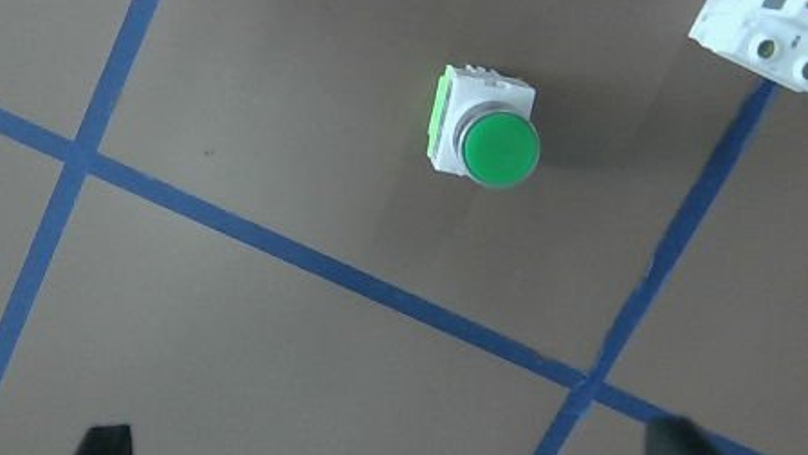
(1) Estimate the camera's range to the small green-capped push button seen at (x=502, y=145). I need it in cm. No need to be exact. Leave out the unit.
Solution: 28
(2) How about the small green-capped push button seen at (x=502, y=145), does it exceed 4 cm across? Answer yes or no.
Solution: No.
